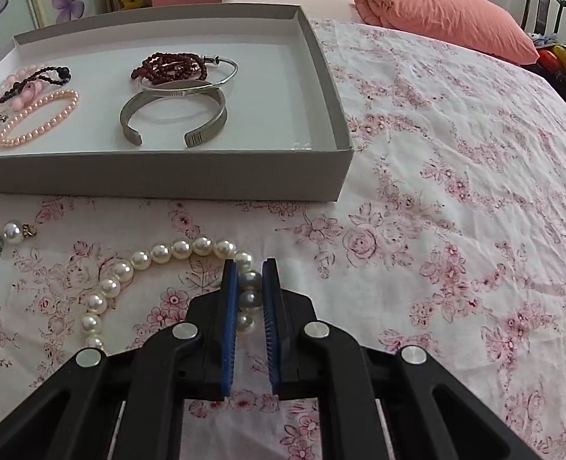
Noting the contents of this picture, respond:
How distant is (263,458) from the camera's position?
9.2cm

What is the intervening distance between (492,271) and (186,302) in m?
0.152

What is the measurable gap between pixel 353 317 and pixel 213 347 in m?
0.066

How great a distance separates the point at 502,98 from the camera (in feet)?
0.825

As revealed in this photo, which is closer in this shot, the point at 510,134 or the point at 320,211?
the point at 320,211

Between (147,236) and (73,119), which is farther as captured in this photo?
(73,119)

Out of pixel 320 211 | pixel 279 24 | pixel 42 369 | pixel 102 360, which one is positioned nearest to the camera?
pixel 102 360

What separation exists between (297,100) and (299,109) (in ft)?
0.034

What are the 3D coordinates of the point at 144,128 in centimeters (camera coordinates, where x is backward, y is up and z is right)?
(-17.1, 6.1, -8.4)

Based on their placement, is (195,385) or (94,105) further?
(94,105)

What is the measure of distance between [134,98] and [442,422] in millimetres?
217

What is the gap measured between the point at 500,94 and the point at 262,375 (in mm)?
344

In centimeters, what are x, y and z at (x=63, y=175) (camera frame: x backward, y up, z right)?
(-12.3, 2.4, -10.5)

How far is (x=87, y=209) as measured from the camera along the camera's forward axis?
5.42 inches

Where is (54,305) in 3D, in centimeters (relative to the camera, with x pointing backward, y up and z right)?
(-11.0, -3.7, -9.9)

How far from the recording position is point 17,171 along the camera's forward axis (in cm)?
11.8

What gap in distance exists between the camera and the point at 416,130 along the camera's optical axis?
0.196m

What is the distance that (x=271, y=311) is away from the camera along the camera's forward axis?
3.69 inches

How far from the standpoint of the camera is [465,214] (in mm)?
159

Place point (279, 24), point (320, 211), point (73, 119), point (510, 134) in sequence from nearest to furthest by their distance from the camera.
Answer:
point (320, 211) < point (73, 119) < point (510, 134) < point (279, 24)

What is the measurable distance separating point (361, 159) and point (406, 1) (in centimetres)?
98.5

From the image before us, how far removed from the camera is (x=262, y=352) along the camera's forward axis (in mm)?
114

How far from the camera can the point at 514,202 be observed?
169 millimetres
